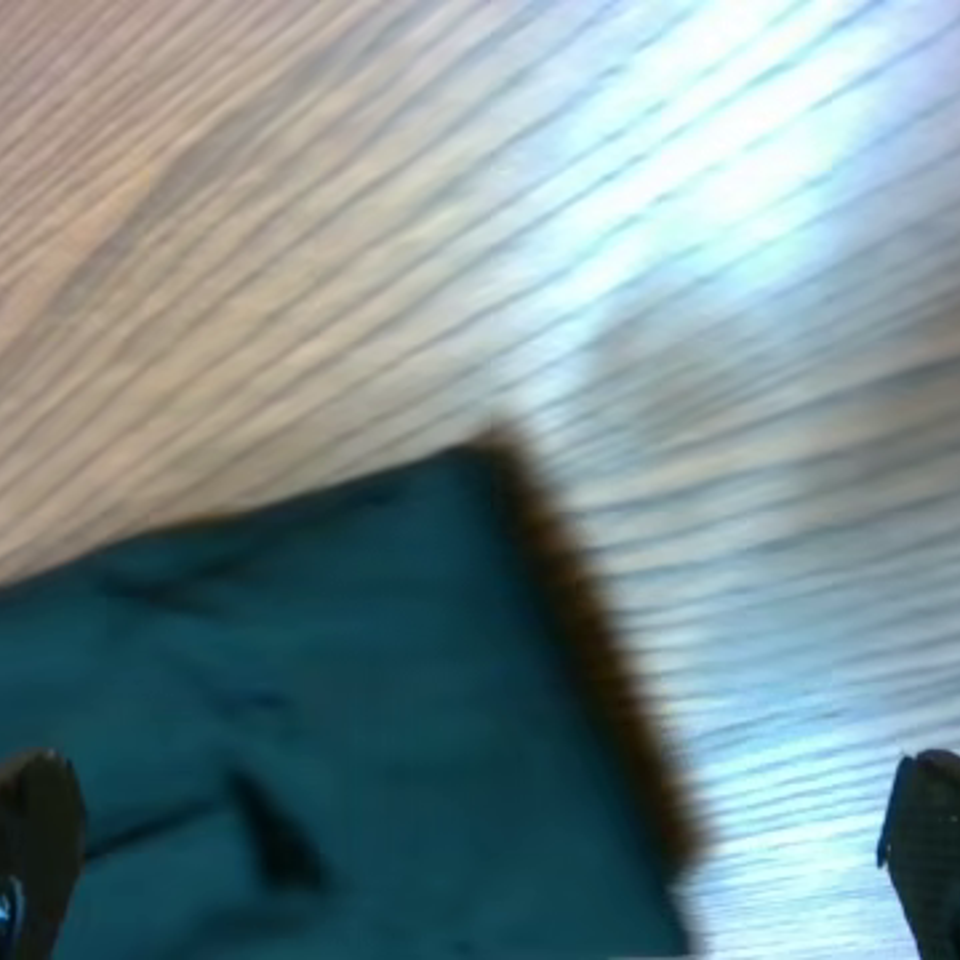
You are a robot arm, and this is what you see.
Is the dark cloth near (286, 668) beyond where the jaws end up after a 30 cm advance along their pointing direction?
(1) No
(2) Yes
1

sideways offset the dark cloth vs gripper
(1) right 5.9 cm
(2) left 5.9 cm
2

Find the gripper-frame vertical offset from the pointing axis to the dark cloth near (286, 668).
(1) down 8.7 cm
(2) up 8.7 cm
1

